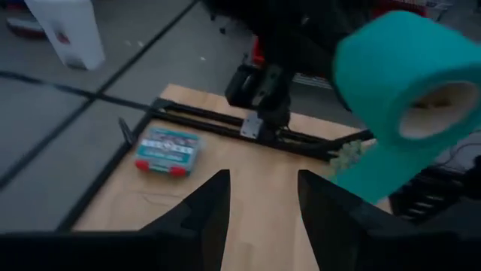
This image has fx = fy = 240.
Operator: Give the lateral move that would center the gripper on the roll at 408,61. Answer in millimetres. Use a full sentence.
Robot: The lateral move that lines the hand up with the roll at 408,61 is 59 mm to the right.
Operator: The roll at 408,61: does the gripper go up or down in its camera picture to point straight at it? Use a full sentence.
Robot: Judging by the wrist camera, the tool tip reaches alignment with the roll at 408,61 by moving up.
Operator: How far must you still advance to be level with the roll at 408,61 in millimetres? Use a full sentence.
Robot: Looking down the gripper's axis, the fingertips are behind the roll at 408,61 by 8 mm.
